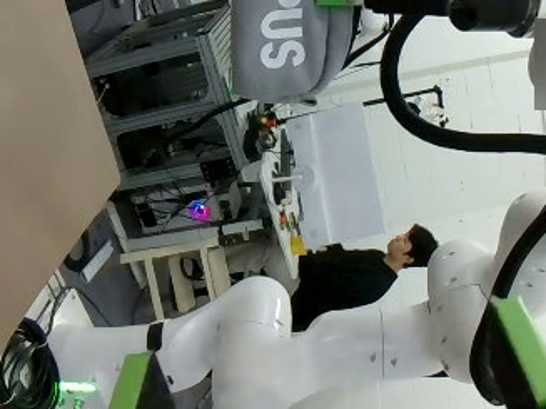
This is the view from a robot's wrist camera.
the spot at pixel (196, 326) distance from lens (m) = 0.89
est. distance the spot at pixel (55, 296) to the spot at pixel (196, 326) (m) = 0.24
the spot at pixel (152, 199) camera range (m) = 2.77
